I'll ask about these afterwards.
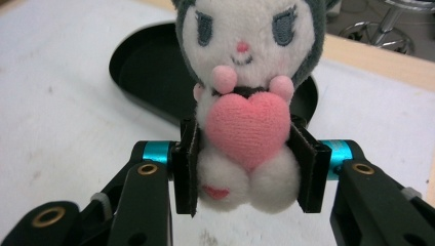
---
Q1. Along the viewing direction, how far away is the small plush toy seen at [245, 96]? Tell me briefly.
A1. Estimated at 8.0 centimeters.

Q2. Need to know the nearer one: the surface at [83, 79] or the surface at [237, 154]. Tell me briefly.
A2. The surface at [237, 154] sits closer.

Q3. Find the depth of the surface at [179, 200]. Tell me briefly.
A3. I'd say 7.7 centimeters.

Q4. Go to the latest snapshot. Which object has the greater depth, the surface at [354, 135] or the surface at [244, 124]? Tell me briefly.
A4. The surface at [354, 135], I'd say.

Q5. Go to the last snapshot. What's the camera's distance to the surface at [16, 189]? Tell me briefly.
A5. That's 25.9 centimeters.

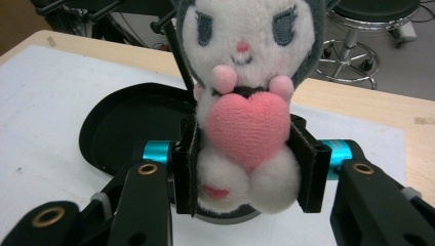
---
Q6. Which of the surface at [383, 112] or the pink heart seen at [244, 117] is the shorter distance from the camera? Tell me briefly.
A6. That's the pink heart seen at [244, 117].

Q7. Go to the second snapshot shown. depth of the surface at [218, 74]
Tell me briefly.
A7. About 7.5 centimeters from the camera.

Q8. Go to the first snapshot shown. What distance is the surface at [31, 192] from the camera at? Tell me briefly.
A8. The camera is 25.5 centimeters from the surface at [31, 192].

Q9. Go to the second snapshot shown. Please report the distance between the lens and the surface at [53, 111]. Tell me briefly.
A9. The depth is 39.1 centimeters.

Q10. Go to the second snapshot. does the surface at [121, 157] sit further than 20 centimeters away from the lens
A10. Yes

